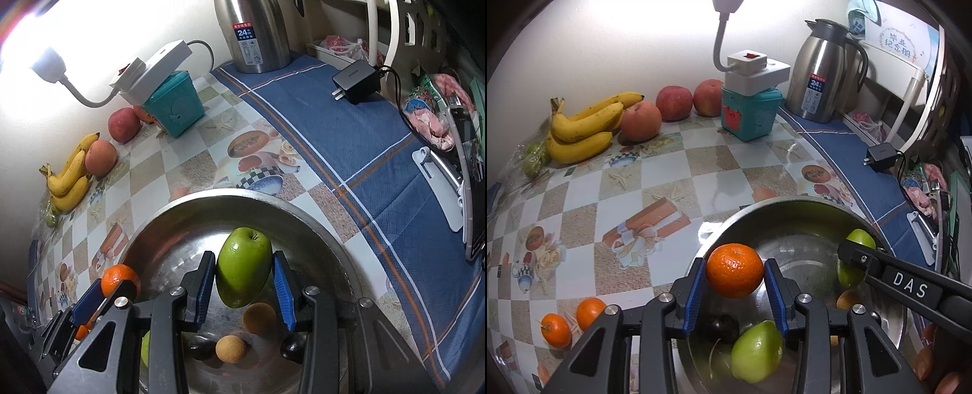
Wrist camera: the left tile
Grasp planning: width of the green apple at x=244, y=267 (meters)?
around 0.034 metres
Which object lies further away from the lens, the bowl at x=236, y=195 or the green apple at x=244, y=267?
the bowl
